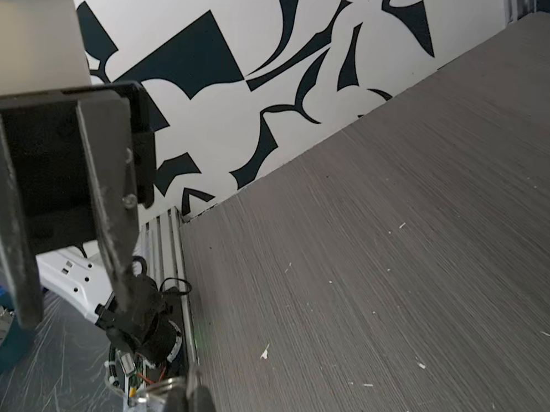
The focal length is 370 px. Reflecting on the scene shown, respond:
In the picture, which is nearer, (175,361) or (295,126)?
(175,361)

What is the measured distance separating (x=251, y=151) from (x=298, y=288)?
0.33 meters

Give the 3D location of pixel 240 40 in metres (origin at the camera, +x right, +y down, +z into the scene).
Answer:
(-0.066, -0.274, 0.651)

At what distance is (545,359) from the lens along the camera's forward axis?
41.1cm

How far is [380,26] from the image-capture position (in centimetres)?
72.5

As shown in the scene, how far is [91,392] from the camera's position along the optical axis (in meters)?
0.56

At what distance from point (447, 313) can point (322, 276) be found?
150 millimetres

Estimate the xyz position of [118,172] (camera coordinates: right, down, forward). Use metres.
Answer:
(-0.062, -0.012, 0.137)

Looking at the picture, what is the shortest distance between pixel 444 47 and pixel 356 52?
17.4 cm

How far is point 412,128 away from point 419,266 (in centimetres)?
25.0

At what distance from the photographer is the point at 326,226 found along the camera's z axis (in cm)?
60.4

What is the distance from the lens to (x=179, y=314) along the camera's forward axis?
595 mm

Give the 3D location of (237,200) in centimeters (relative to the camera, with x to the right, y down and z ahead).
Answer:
(-7.9, -1.0, 72.8)

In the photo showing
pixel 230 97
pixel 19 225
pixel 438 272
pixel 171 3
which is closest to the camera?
pixel 19 225

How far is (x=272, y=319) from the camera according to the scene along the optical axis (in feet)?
1.75

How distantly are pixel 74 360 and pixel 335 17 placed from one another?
74.0cm

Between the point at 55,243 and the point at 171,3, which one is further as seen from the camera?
the point at 171,3

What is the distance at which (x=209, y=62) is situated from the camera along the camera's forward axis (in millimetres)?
653

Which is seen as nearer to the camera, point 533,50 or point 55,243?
point 55,243

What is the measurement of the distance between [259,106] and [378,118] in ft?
0.70

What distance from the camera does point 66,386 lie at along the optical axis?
0.58 metres

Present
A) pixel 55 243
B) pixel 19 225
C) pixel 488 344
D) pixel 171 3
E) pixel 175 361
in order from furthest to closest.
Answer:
pixel 171 3, pixel 175 361, pixel 488 344, pixel 55 243, pixel 19 225

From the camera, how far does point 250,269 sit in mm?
606
